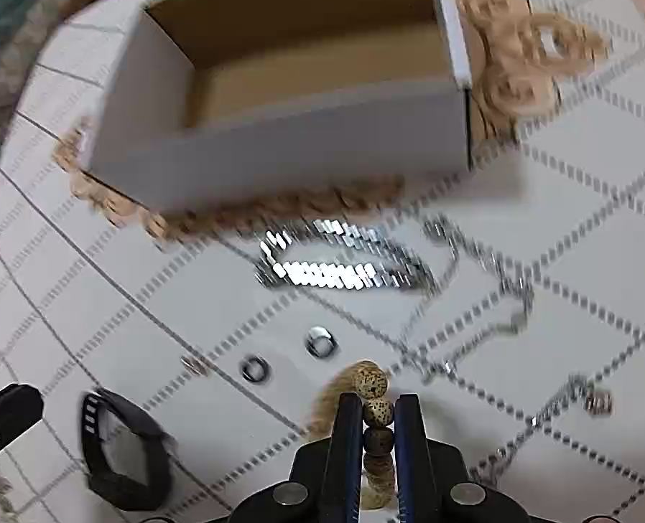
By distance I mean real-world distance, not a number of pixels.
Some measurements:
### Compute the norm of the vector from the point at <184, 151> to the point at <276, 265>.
roughly 0.075 m

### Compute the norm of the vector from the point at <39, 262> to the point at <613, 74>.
roughly 0.412 m

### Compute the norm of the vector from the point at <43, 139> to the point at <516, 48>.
roughly 0.395 m

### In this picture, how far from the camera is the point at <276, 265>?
roughly 0.227 m

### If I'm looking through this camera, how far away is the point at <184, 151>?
roughly 0.188 m

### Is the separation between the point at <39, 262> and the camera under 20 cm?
no

